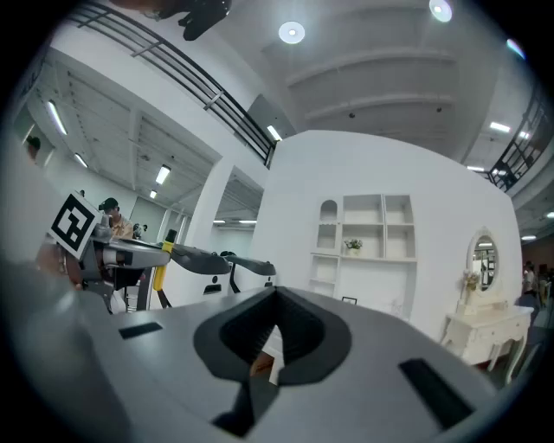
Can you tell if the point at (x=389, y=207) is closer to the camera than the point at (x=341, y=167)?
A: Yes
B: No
A
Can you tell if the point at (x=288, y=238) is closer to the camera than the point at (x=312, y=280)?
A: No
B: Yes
A
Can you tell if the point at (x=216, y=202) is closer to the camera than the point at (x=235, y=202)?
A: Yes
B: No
A
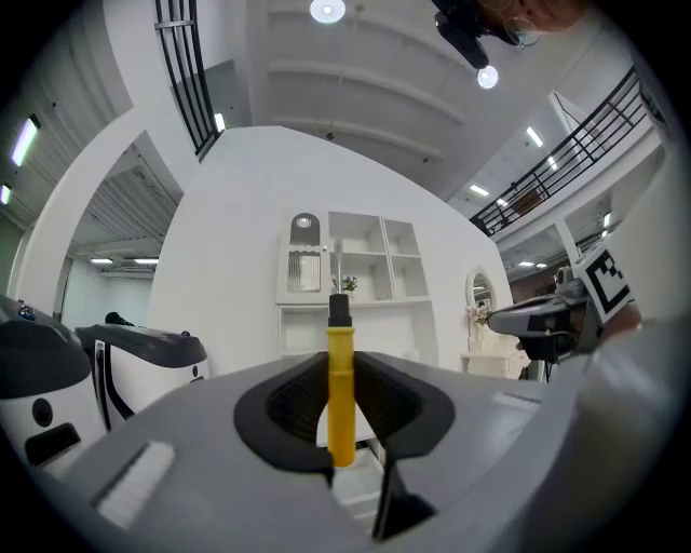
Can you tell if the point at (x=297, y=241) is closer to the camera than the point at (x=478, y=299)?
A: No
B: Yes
B
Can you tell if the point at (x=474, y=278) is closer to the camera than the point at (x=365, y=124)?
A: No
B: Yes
B
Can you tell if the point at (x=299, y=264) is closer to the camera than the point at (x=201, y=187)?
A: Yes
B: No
A
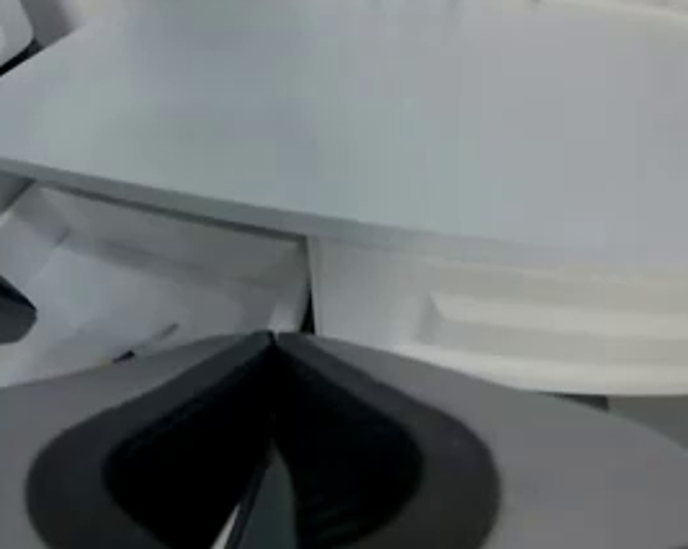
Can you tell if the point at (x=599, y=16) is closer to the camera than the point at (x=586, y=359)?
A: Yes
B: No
B
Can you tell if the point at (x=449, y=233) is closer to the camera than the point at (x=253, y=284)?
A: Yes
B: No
A
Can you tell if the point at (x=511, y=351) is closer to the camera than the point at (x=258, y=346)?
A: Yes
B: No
B
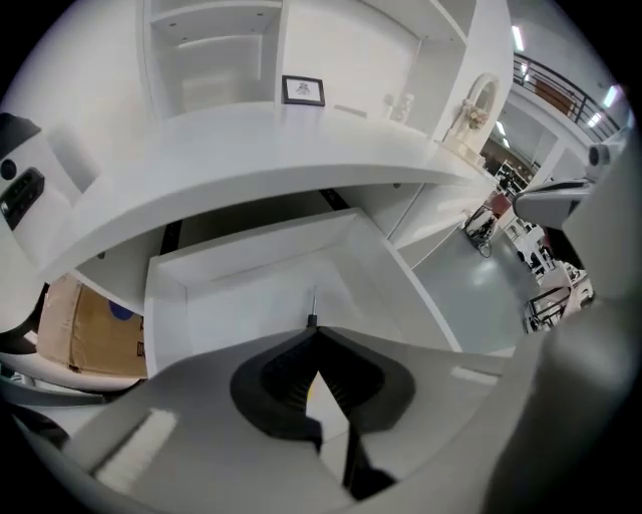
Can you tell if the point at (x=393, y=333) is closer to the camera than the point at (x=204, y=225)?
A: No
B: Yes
B
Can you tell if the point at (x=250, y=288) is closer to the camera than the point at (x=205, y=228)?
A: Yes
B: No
A
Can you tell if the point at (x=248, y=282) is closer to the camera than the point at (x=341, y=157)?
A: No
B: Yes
A
